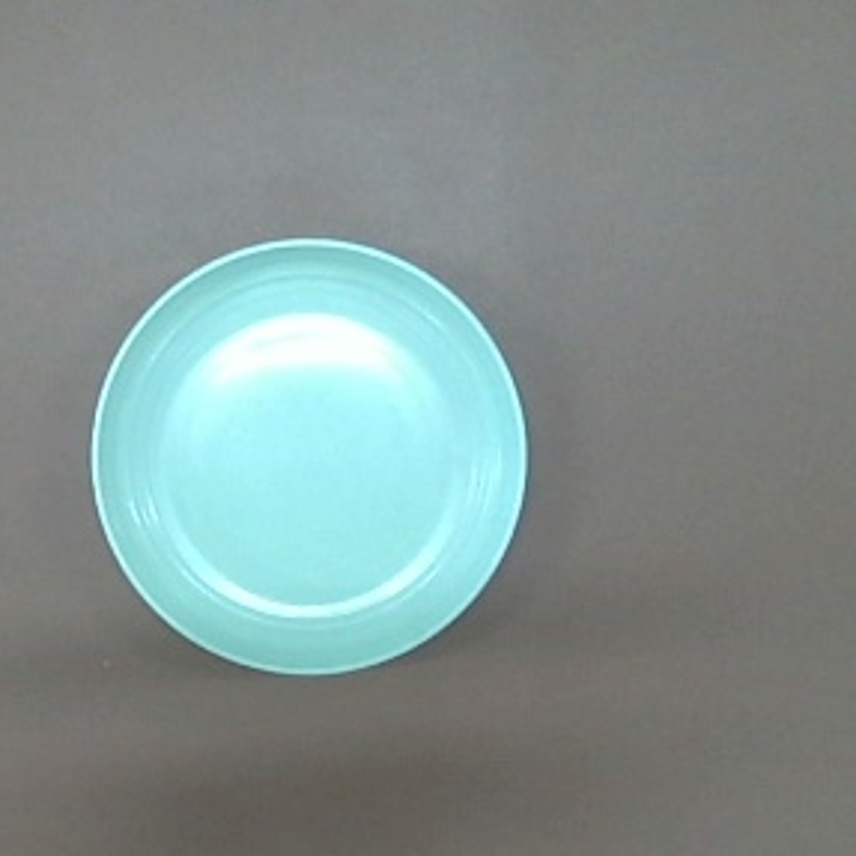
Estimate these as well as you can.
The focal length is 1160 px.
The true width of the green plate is 19.6 centimetres.
